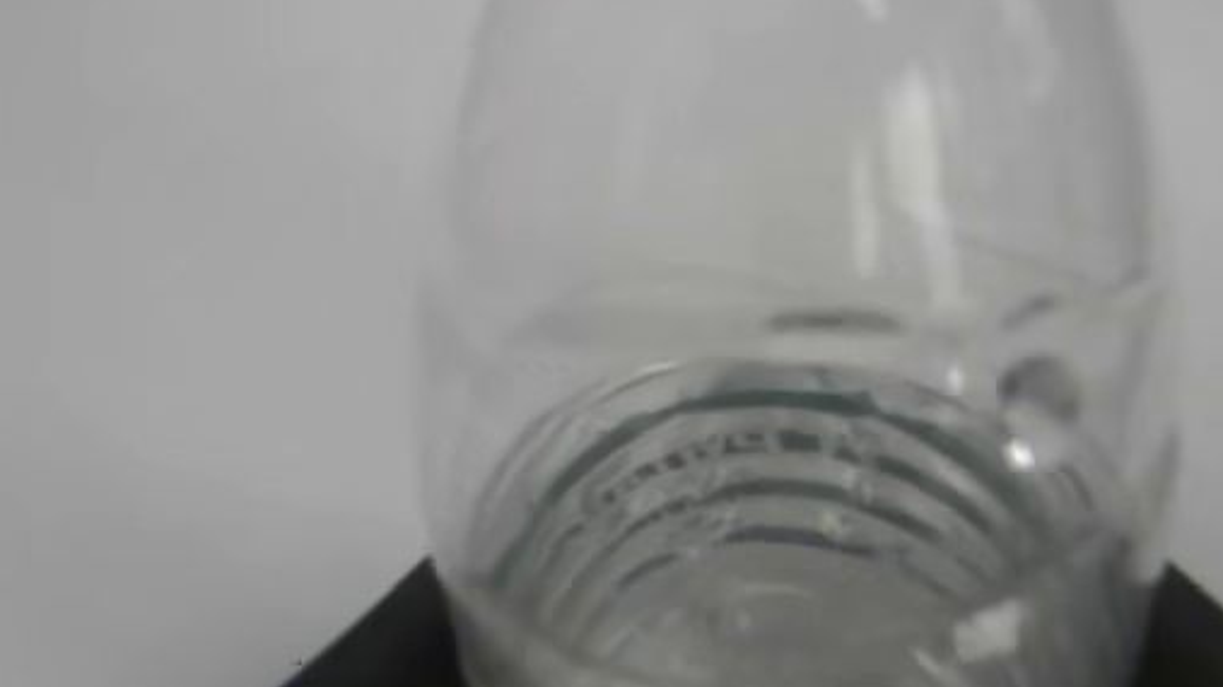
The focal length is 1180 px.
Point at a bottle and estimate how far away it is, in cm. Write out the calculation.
Pixel: (802, 345)
Edge pixels: (420, 318), (1161, 318)
Size in pixels = 1161 - 420 = 741 px
Physical size ≈ 15.9 cm
Depth = focal length · physical size / size in pixels = 1180 · 15.9 / 741 = 25.3 cm
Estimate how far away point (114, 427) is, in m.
0.224
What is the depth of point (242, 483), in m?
0.214
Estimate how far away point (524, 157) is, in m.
0.304
